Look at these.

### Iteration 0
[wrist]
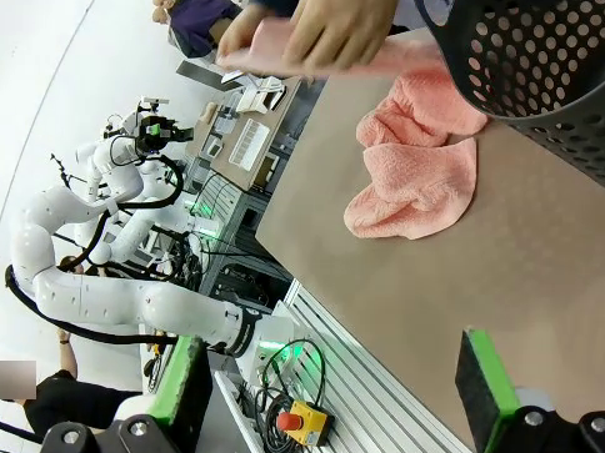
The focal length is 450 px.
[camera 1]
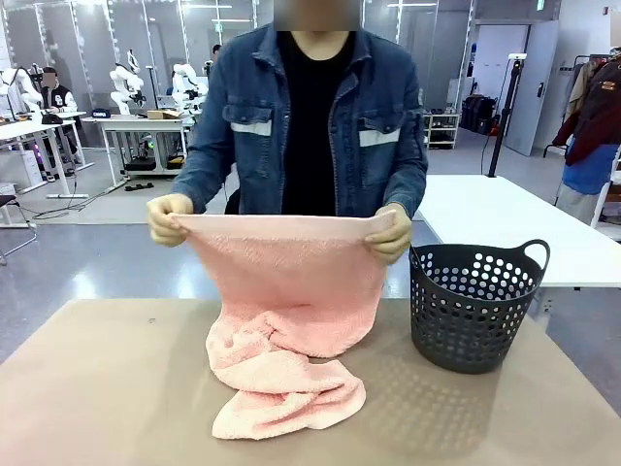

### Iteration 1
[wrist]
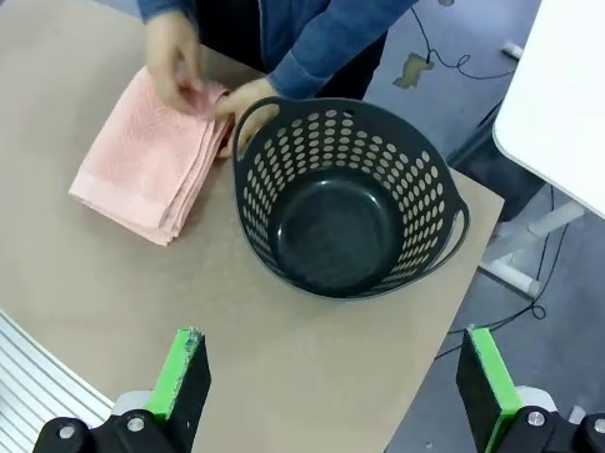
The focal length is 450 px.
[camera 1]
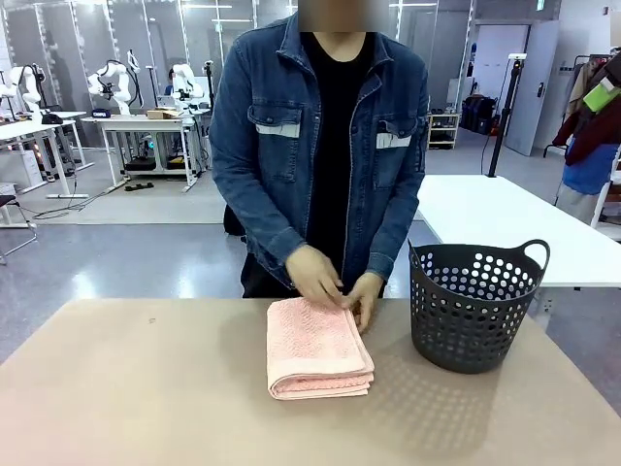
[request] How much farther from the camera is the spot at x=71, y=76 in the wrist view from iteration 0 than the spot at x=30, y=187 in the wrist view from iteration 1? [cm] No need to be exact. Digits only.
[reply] 296
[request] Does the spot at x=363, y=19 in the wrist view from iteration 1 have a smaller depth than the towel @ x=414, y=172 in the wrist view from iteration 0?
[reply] Yes.
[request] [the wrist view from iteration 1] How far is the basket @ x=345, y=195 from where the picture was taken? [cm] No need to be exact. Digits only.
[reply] 70
